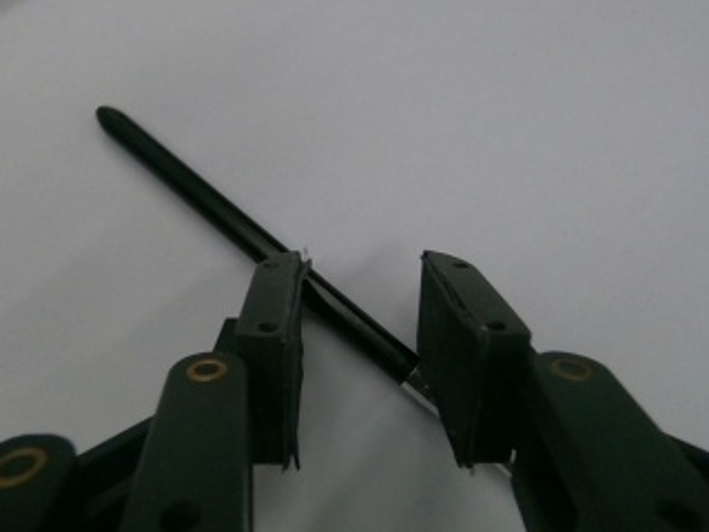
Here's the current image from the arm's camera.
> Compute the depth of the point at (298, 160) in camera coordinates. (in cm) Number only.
12.4
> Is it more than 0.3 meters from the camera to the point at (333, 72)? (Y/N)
N
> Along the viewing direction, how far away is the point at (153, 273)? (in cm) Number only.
11.2
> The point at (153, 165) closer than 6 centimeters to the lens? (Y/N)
N
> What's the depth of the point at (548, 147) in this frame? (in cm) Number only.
13.2
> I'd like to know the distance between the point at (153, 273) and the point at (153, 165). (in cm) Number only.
2.8
